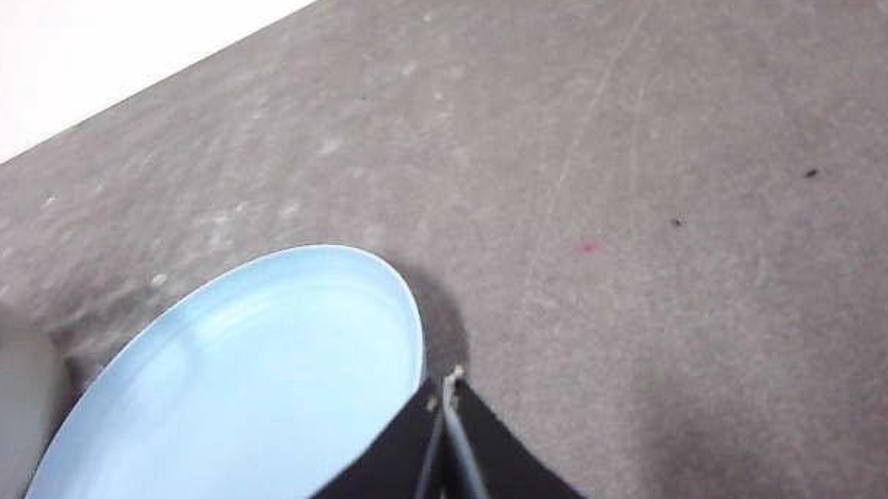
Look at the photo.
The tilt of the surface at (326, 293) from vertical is 59 degrees.
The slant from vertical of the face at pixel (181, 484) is 88 degrees.
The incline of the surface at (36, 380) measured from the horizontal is 78 degrees.
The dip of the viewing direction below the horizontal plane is 37 degrees.
